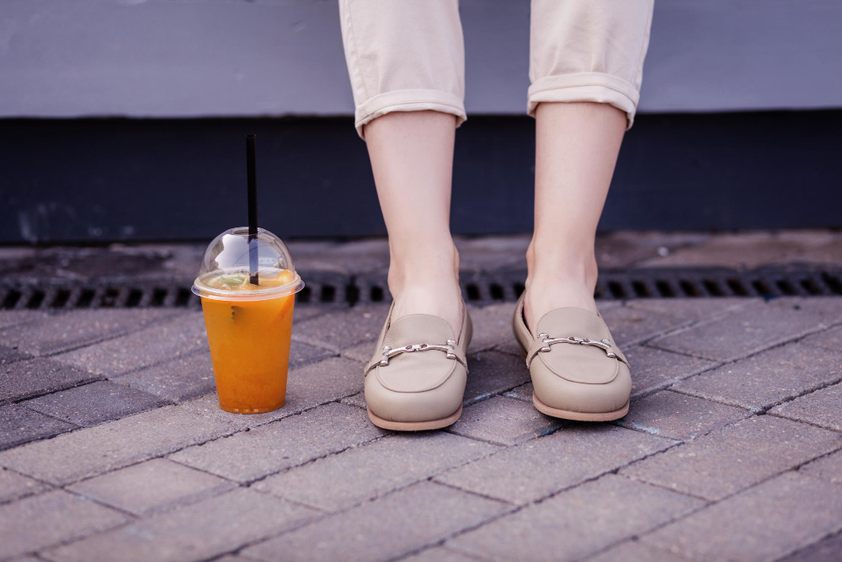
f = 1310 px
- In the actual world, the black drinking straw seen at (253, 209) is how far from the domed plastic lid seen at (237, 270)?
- 55 mm
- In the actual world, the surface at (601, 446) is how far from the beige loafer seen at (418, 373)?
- 168 mm
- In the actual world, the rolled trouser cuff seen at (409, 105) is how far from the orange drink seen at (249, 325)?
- 251 mm
